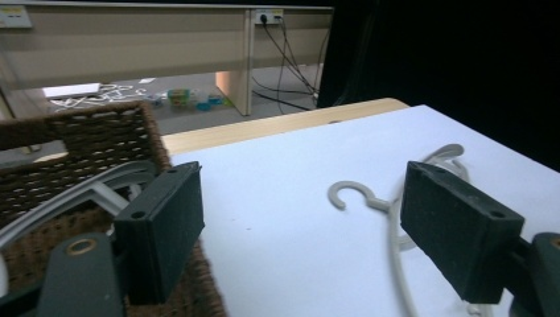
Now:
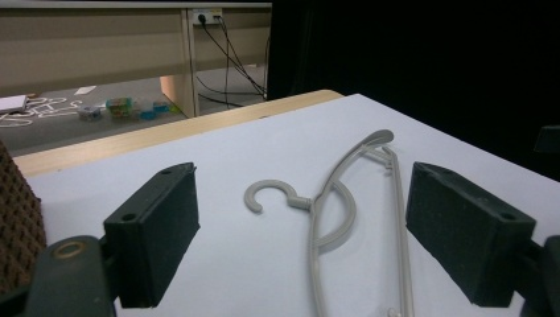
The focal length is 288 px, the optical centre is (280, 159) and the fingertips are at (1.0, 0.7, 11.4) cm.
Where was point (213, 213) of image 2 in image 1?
[298, 207]
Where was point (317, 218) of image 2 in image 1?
[396, 219]
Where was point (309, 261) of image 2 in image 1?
[391, 256]
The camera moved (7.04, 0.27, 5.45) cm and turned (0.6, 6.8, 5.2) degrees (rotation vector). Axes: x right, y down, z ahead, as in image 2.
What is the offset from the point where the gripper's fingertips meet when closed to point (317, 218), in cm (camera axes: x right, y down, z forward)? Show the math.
Same point in image 1: (396, 219)
Lens distortion: small
Without the rotation = (396, 219) rotated by (-0.6, -6.8, -5.2) degrees = (363, 211)
Parallax in x = 363 - 317 = 46 px
Pixels from centre = 363 - 280 = 83 px
Depth = (focal length × move right - pixels from centre × move ahead) / parallax = (288 × 7.04 - 83 × 5.45) / 46 = (2027.52 - 452.35) / 46 = 1575.17 / 46 = 34.2 cm
Right of the camera = (x - centre x) × depth / focal length = (317 - 280) × 34.2 / 288 = 4.4 cm
Down from the camera = (y - centre y) × depth / focal length = (218 - 159) × 34.2 / 288 = 7.0 cm
From the fingertips = (right, down, depth) - fingertips = (4.4, 7.0, 34.2) - (1.0, 0.7, 11.4) = (3.4, 6.3, 22.8) cm
Between the fingers? no
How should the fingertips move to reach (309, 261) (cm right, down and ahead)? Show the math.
Same point in image 1: (391, 256)
Lens distortion: small
Without the rotation = (391, 256) rotated by (-0.6, -6.8, -5.2) degrees = (362, 247)
Parallax in x = 362 - 309 = 53 px
Pixels from centre = 362 - 280 = 82 px
Depth = (focal length × move right - pixels from centre × move ahead) / parallax = (288 × 7.04 - 82 × 5.45) / 53 = (2027.52 - 446.9) / 53 = 1580.62 / 53 = 29.8 cm
Right of the camera = (x - centre x) × depth / focal length = (309 - 280) × 29.8 / 288 = 3.0 cm
Down from the camera = (y - centre y) × depth / focal length = (261 - 159) × 29.8 / 288 = 10.6 cm
From the fingertips = (right, down, depth) - fingertips = (3.0, 10.6, 29.8) - (1.0, 0.7, 11.4) = (2.0, 9.9, 18.4) cm
Between the fingers? no
